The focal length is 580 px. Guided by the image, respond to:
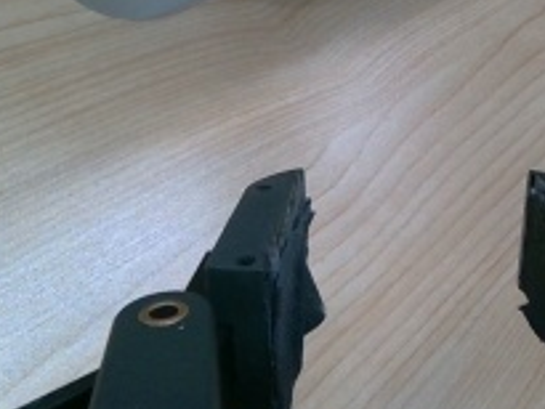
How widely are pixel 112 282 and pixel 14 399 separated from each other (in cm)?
3.6

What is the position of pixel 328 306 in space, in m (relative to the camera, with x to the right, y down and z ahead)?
(0.018, 0.032, 0.178)

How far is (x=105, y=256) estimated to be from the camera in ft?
0.547

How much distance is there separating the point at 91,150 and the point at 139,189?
0.059ft

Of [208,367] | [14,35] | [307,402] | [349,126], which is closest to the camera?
[208,367]

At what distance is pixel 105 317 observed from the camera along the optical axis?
16.0 centimetres

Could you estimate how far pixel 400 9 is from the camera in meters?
0.239

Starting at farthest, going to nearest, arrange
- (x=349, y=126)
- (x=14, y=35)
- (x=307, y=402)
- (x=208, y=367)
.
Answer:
(x=349, y=126)
(x=14, y=35)
(x=307, y=402)
(x=208, y=367)

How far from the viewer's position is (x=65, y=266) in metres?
0.163

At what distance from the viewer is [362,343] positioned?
17.6 cm

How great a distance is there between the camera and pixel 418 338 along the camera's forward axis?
18.2cm

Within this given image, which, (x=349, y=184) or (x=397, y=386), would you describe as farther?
(x=349, y=184)

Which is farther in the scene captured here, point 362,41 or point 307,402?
point 362,41

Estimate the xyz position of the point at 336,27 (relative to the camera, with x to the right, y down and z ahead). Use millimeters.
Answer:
(26, -69, 225)

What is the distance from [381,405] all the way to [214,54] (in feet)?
0.420

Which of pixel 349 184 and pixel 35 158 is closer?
pixel 35 158

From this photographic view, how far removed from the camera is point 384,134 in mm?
211

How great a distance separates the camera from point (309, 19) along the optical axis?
0.729 feet

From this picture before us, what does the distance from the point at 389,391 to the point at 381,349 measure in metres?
0.013

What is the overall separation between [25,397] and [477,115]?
0.183 metres

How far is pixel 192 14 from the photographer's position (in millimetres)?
208

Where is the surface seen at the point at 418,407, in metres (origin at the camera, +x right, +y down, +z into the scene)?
(0.045, 0.063, 0.173)
